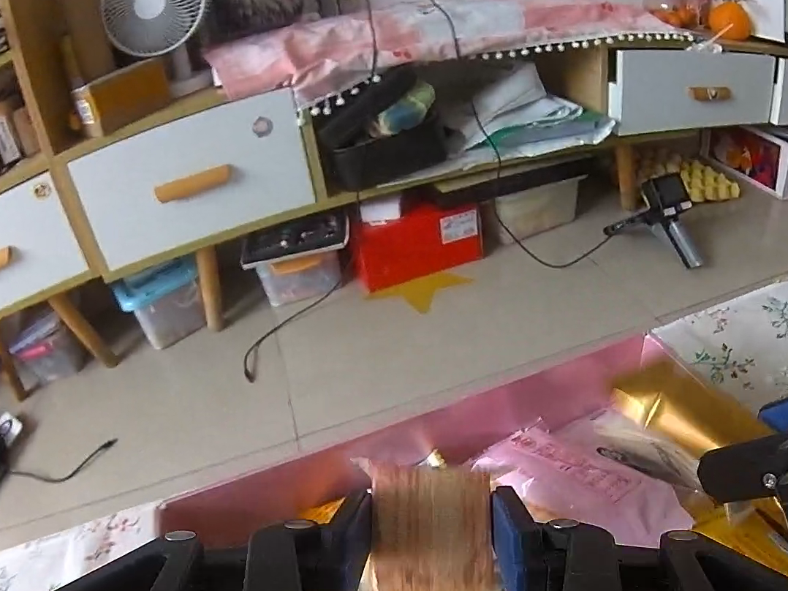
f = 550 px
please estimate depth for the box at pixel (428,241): As far as I can tell, the box at pixel (428,241) is 95.1 cm from the camera.
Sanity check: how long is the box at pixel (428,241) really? The longest side of the box at pixel (428,241) is approximately 23.3 cm.
